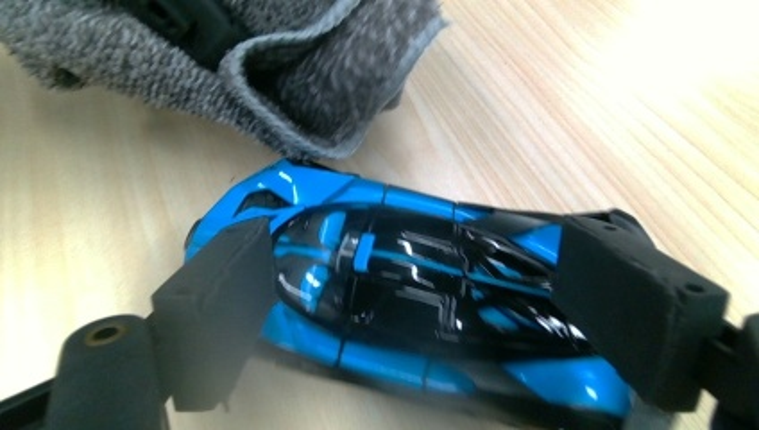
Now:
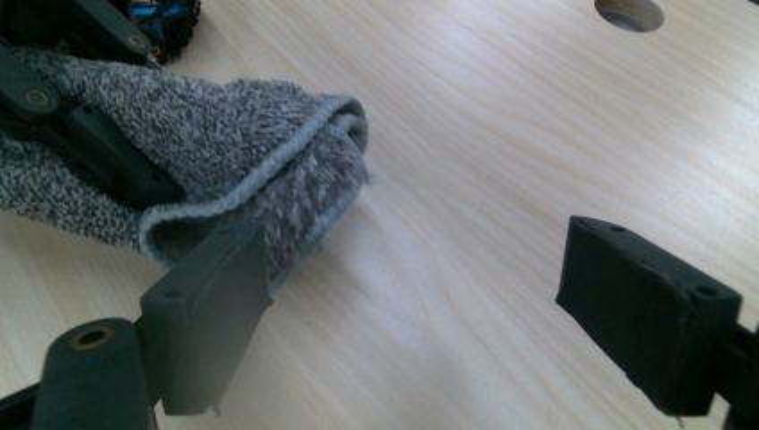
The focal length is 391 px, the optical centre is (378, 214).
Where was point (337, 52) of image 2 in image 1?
out of view
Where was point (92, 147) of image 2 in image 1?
moved
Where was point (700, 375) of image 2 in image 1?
on the gripper
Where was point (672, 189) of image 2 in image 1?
out of view
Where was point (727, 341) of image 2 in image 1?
on the gripper
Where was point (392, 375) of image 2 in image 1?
out of view
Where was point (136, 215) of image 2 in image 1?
moved
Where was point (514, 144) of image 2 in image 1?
out of view
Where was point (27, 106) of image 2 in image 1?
moved
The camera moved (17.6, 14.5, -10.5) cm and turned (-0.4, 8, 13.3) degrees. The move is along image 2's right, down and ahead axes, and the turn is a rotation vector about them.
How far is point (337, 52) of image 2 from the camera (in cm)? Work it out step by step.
Same point in image 1: out of view, so can't triangulate
Depth ≈ 24.8 cm
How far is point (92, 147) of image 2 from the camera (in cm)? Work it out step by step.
Same point in image 1: it moved, so can't triangulate
Depth ≈ 11.8 cm
